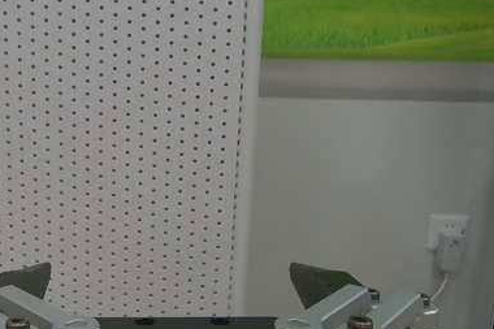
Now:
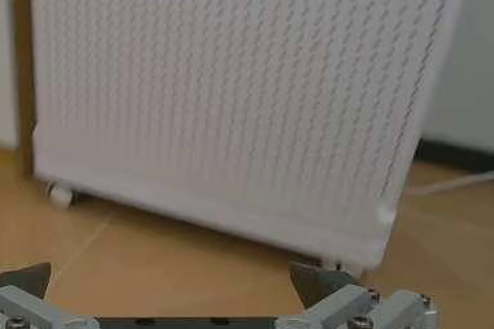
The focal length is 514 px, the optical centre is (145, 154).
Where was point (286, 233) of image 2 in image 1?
out of view
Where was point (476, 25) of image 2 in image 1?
[261, 259]
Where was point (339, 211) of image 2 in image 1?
out of view
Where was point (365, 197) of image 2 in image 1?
out of view
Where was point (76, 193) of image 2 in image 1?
out of view
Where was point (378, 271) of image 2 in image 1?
out of view
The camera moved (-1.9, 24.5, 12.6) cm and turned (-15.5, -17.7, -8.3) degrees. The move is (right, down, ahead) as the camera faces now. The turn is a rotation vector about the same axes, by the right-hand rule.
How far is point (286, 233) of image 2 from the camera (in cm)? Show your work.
Match in image 1: out of view, so can't triangulate
Depth ≈ 73.0 cm
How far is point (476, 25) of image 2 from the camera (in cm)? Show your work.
Match in image 1: (261, 259)
Lens distortion: small
Without the rotation = (261, 259) rotated by (15.5, 17.7, 8.3) degrees = (433, 152)
Shift in y = 152 - 25 = 127 px
Pixels from centre = 152 - 154 = -2 px
Depth = (focal length · move down - pixels from centre · move ahead) / shift = (514 · 24.5 - (-2) · 12.6) / 127 = (12593 - (-25.2)) / 127 = 12618.2 / 127 = 99.4 cm
